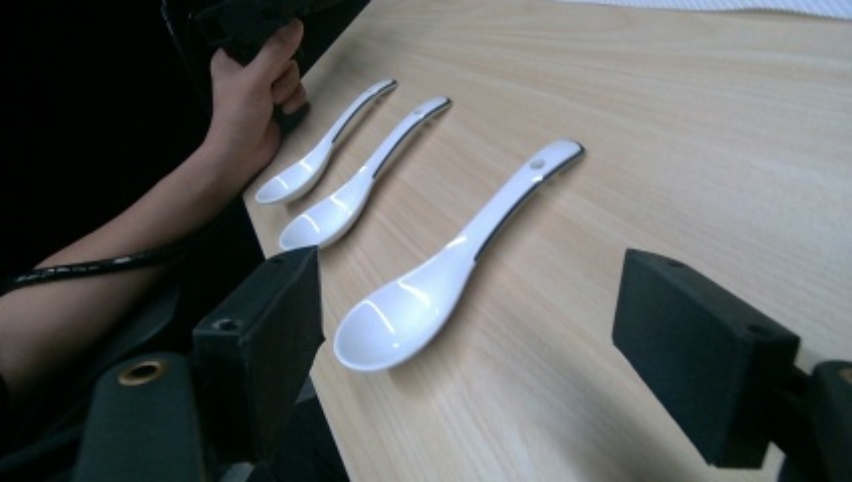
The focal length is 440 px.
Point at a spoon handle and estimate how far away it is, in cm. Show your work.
Location: (559, 153)
Opposite edges: (464, 248), (572, 140)
Size in the image = sqrt((572 - 464)^2 + (248 - 140)^2) = 153 px
Physical size: about 6.7 cm
Distance from the camera = focal length * physical size / size in the image = 440 * 6.7 / 153 = 19.3 cm
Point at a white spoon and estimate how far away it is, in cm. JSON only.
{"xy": [392, 324], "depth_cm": 18.3}
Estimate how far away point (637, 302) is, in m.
0.090
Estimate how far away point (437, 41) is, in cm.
33.0
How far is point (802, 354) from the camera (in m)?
0.111
